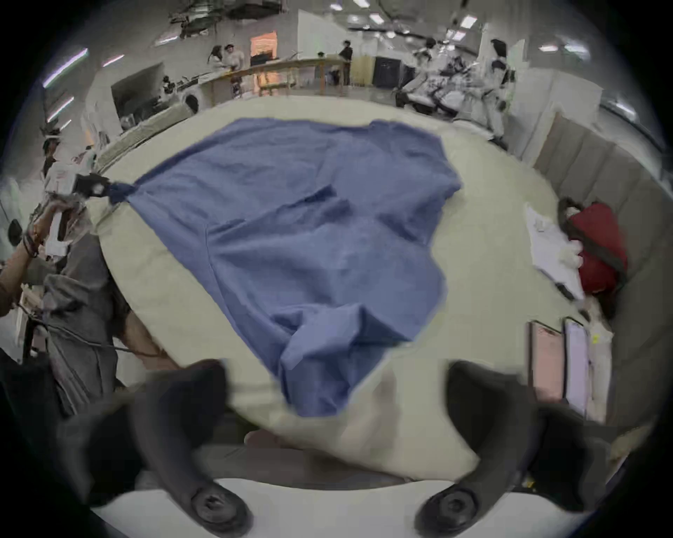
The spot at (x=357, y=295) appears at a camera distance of 17.0 centimetres.
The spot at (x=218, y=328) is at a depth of 14.8 centimetres.
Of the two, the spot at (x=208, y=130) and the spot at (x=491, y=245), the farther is the spot at (x=208, y=130).
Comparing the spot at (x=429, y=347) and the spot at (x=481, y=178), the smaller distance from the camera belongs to the spot at (x=429, y=347).
